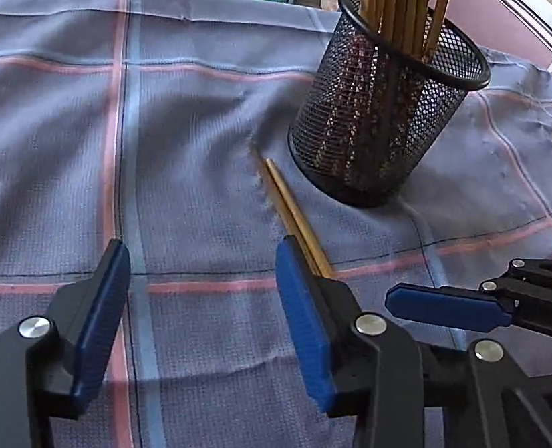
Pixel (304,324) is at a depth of 9 centimetres.
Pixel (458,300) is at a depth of 17 centimetres.
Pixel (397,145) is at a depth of 21 centimetres.
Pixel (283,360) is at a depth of 17 centimetres.
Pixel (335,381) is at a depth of 8 centimetres.
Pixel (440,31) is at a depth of 21 centimetres.
